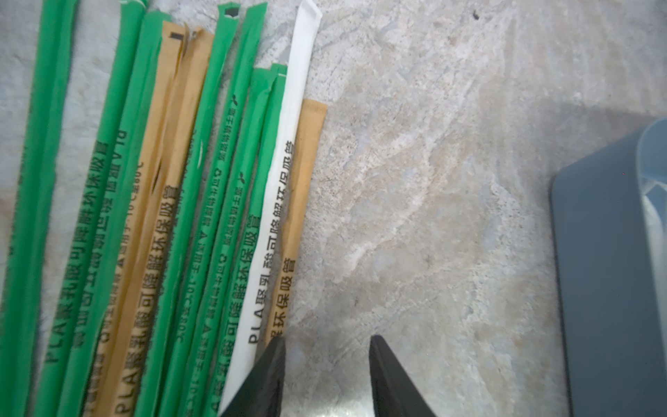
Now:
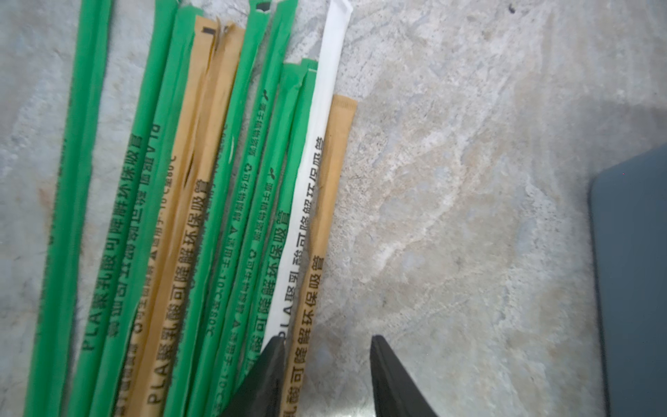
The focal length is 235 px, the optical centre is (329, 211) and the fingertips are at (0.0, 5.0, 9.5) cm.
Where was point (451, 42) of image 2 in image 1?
[419, 47]
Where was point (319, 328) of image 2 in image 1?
[292, 329]
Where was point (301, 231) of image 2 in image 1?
[271, 234]
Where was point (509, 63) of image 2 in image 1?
[473, 67]
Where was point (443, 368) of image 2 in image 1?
[414, 364]
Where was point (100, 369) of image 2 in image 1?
[65, 381]
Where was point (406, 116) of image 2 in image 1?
[376, 119]
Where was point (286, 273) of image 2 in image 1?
[256, 276]
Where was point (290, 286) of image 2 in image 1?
[261, 289]
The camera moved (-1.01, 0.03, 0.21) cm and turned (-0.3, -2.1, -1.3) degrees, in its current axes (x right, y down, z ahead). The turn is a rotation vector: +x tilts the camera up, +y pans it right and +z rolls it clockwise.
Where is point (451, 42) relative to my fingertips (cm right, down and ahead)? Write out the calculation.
Same point in image 1: (419, 47)
Lens distortion: small
With the camera's turn undone = (419, 47) rotated by (0.3, 2.1, 1.3) degrees = (433, 45)
Shift in x = 433 - 451 = -18 px
Pixels from centre = 433 - 329 = 104 px
Depth = (focal length · move right - pixels from centre · move ahead) / shift = (235 · (-1.01) - 104 · 0.21) / (-18) = (-237.35 - 21.84) / (-18) = -259.19 / (-18) = 14.4 cm
Right of the camera ≈ 7.5 cm
Down from the camera ≈ -9.7 cm
From the fingertips = (right, down, depth) - fingertips = (7.5, -9.7, 14.4) - (0.0, 5.0, 9.5) = (7.5, -14.7, 4.9) cm
Between the fingers? no
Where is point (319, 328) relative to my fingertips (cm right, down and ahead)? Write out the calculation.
Same point in image 1: (292, 329)
Lens distortion: small
With the camera's turn undone = (292, 329) rotated by (0.3, 2.1, 1.3) degrees = (298, 326)
Shift in x = 298 - 319 = -21 px
Pixels from centre = 298 - 329 = -31 px
Depth = (focal length · move right - pixels from centre · move ahead) / shift = (235 · (-1.01) - (-31) · 0.21) / (-21) = (-237.35 - (-6.51)) / (-21) = -230.84 / (-21) = 11.0 cm
Right of the camera ≈ -0.5 cm
Down from the camera ≈ 5.2 cm
From the fingertips = (right, down, depth) - fingertips = (-0.5, 5.2, 11.0) - (0.0, 5.0, 9.5) = (-0.5, 0.2, 1.5) cm
Between the fingers? maybe
